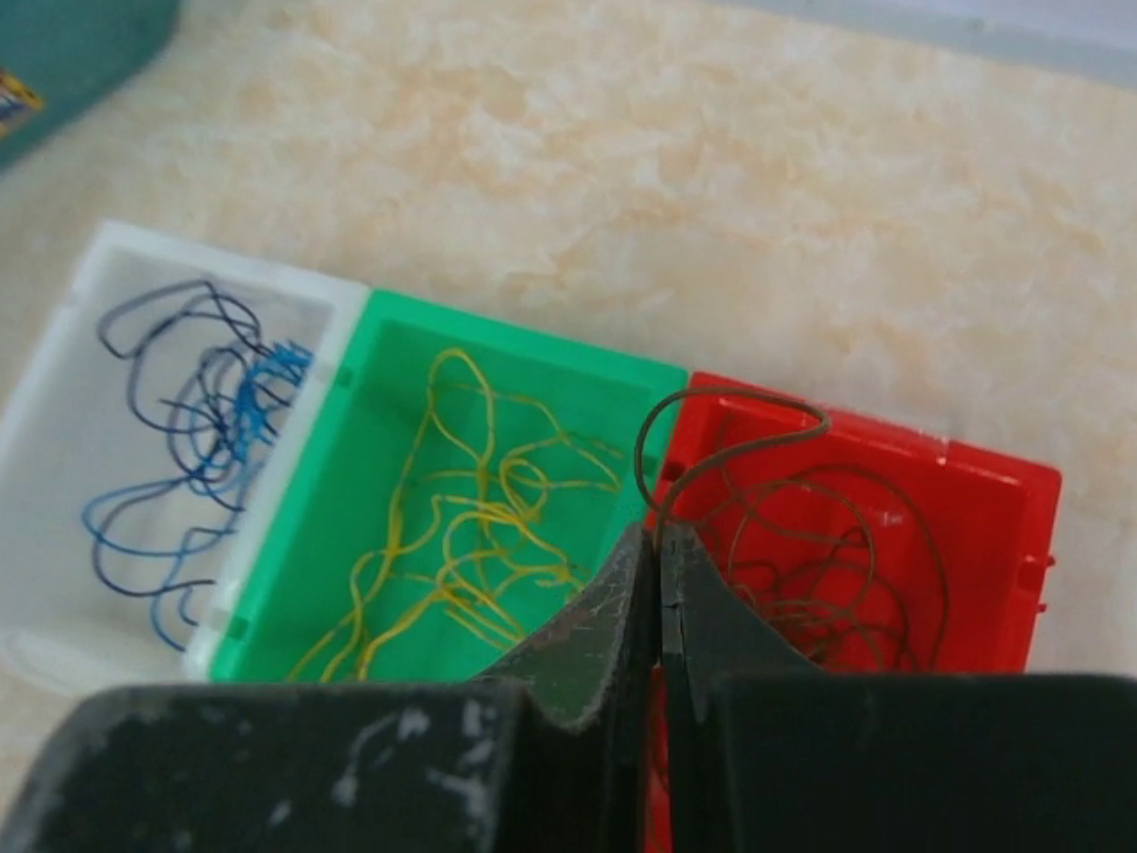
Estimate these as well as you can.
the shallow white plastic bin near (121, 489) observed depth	0.316 metres.
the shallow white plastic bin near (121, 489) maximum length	0.184 metres.
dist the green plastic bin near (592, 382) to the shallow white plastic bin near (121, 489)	0.213 metres.
